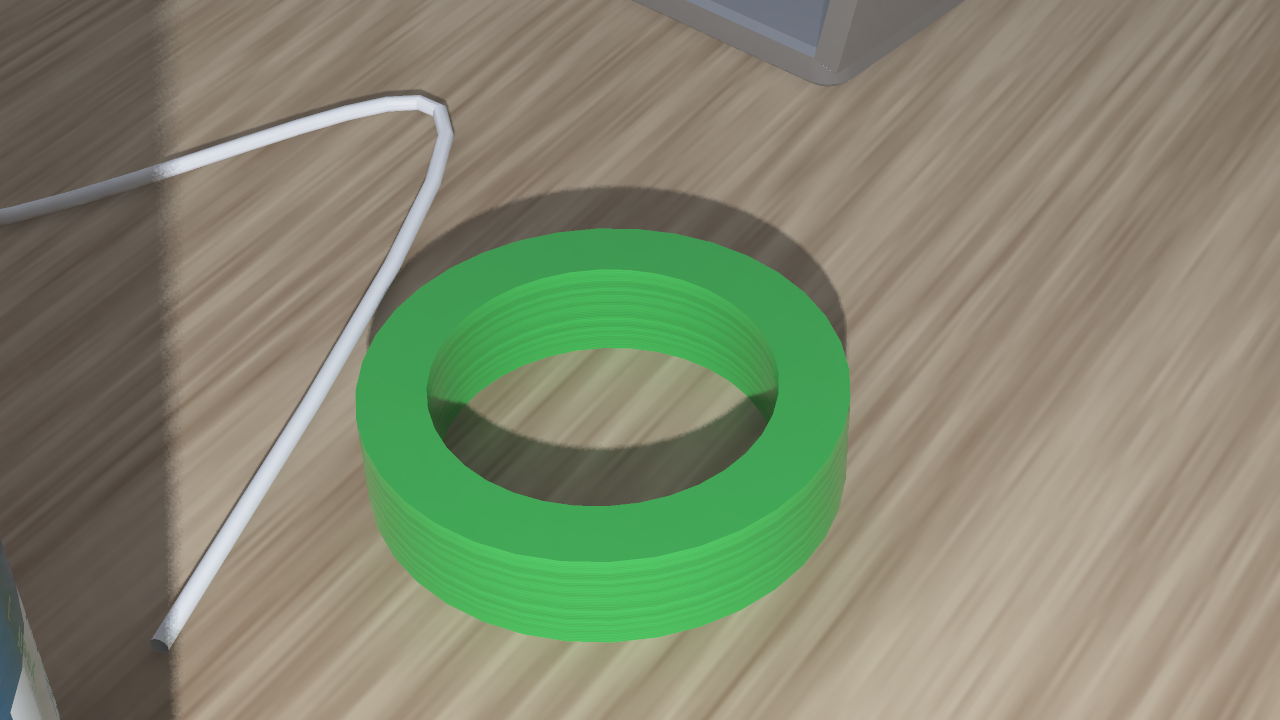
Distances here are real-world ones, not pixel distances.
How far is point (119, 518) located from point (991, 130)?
0.250 m

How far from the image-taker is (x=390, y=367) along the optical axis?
443 millimetres

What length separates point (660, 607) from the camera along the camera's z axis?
0.409 m

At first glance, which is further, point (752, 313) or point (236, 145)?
point (236, 145)

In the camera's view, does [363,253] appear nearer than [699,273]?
No

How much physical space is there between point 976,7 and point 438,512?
0.868ft

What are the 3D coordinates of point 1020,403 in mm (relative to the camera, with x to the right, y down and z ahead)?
(87, 10, 465)

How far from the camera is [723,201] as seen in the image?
525mm

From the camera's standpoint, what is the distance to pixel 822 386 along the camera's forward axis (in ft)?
1.427

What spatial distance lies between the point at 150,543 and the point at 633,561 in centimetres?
11.2

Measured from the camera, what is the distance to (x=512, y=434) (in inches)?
18.16

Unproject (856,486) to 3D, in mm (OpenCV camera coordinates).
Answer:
(48, 28, 446)

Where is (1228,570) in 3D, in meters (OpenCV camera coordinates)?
(0.123, 0.044, 0.425)

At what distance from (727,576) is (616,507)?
2.7 centimetres

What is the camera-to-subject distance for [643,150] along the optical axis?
54.2cm

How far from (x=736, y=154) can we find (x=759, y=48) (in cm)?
4.4

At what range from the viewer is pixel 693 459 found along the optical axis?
45.4 cm

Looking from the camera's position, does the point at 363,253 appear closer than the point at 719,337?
No

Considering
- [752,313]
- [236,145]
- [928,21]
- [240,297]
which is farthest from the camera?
[928,21]

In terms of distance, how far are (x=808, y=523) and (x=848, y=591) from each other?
1.7 centimetres

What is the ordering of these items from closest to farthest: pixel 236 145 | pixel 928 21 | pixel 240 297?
pixel 240 297 → pixel 236 145 → pixel 928 21

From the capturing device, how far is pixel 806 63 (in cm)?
55.9

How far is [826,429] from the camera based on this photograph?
1.395 ft
